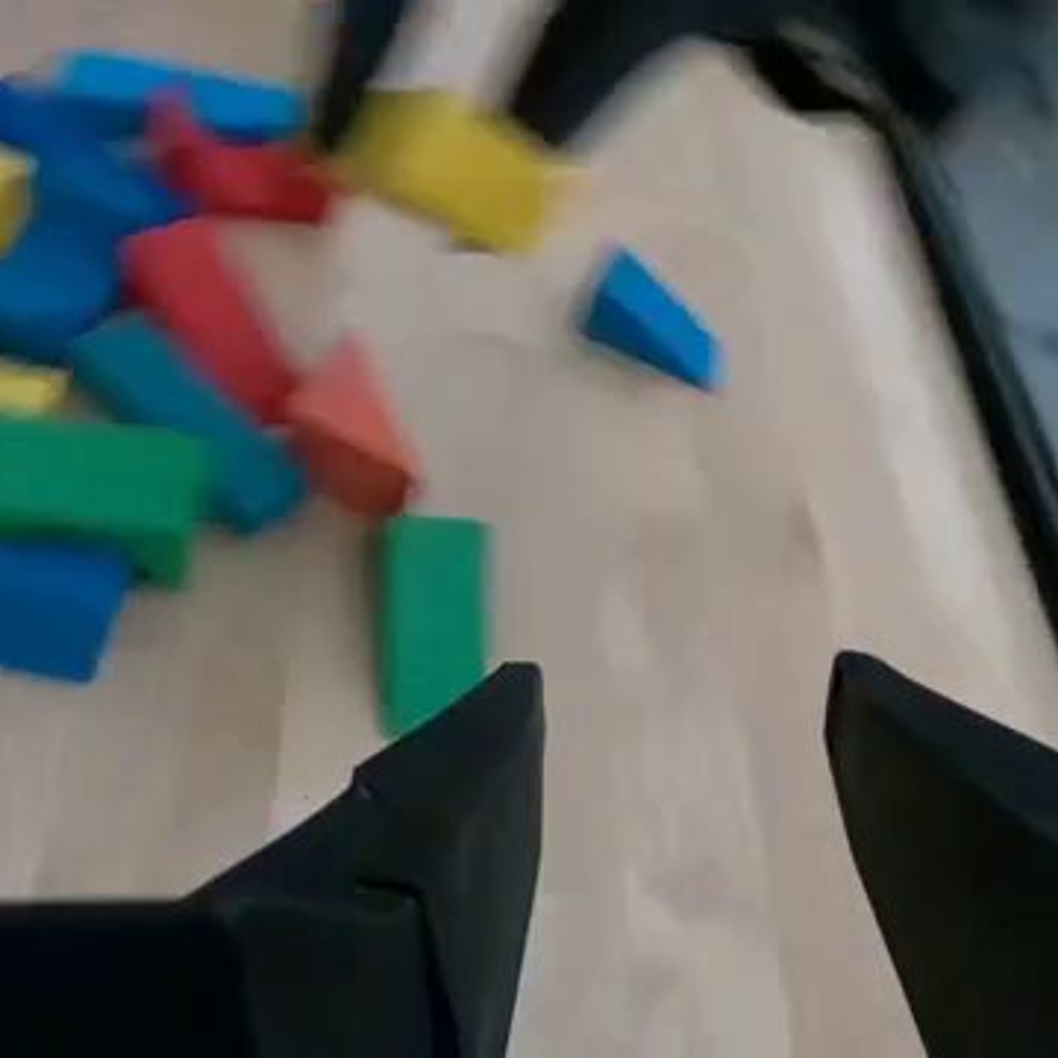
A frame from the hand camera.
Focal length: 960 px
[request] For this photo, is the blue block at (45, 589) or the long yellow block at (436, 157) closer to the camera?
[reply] long yellow block
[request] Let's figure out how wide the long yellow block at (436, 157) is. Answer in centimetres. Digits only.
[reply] 1.9
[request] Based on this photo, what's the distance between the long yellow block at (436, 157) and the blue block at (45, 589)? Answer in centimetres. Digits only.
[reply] 13.9
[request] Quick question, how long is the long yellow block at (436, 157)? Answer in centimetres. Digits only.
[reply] 3.4
